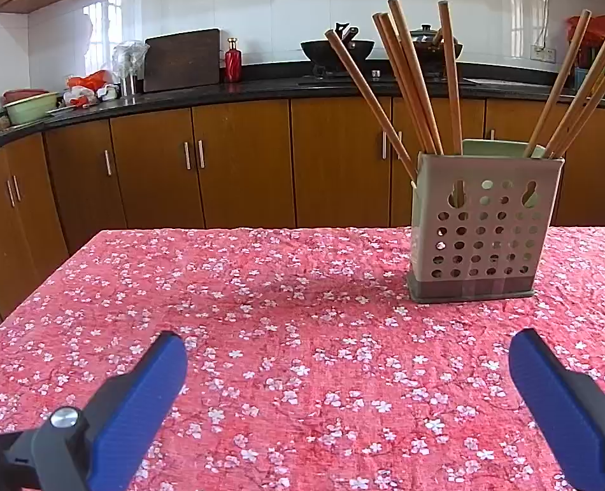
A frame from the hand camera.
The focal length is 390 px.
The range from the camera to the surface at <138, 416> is 8.4 centimetres.
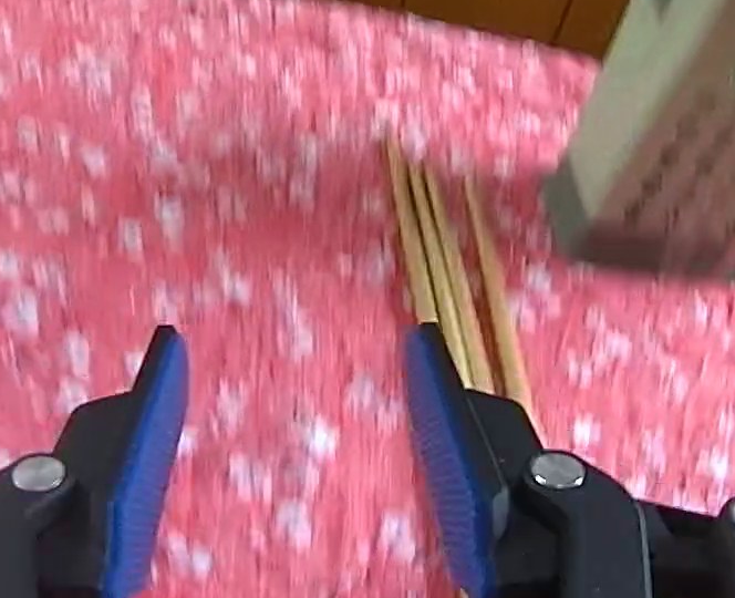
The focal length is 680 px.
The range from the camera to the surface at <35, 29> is 27.8 centimetres.
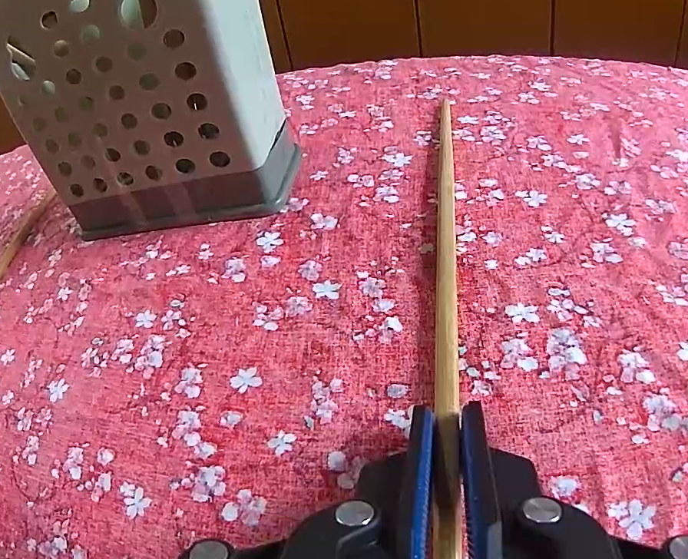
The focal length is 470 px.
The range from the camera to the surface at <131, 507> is 12.4 centimetres.
